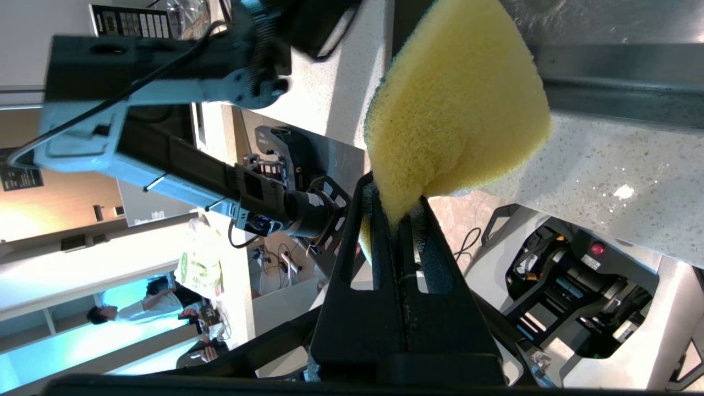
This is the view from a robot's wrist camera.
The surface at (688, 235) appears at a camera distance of 27.2 centimeters.
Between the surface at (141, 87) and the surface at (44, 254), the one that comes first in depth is the surface at (141, 87).
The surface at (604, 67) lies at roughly 46.2 centimeters from the camera.
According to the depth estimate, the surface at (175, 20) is 110.8 centimeters from the camera.
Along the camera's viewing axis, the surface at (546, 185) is 35.1 centimeters out.
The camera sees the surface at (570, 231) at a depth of 94.1 centimeters.
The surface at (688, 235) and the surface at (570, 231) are 74.5 centimeters apart.
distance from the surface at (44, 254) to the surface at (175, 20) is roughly 277.4 centimeters
